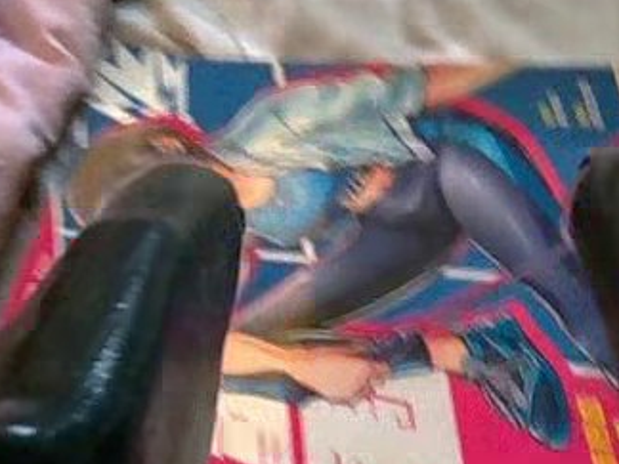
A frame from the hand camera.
- Of the two, the surface at (x=325, y=249) and the surface at (x=119, y=42), which is closest to the camera? Tell me briefly.
- Closer: the surface at (x=325, y=249)
- the depth at the surface at (x=398, y=109)? [cm] Answer in a sentence.
- I'd estimate 26.1 cm.
- Work out how far the surface at (x=344, y=316) is from the camera's viewpoint. [cm] Answer in a sentence.
- That's 22.6 cm.
